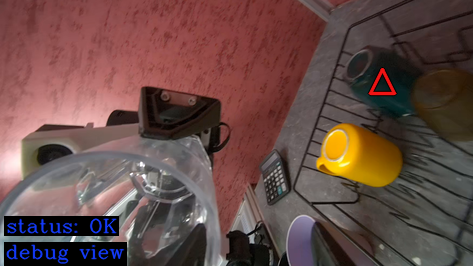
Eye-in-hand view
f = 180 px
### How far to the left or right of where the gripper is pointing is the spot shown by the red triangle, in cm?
right: 18.0

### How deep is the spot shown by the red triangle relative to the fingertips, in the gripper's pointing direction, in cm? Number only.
20.3

